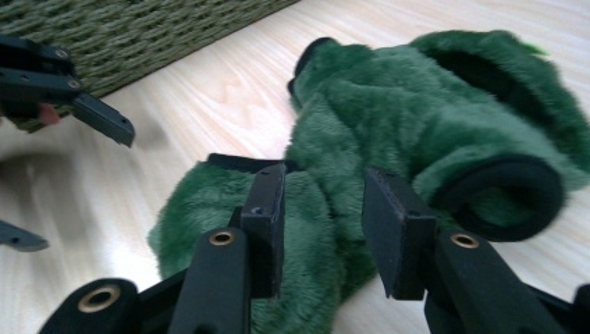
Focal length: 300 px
the point at (458,120)–the point at (274,148) distance (cm): 12.1
estimated depth of the point at (331,163) (cm): 15.2
farther from camera (the point at (309,91) vs the point at (458,120)): point at (309,91)
sensor-to-point at (565,103) distance (cm): 15.1
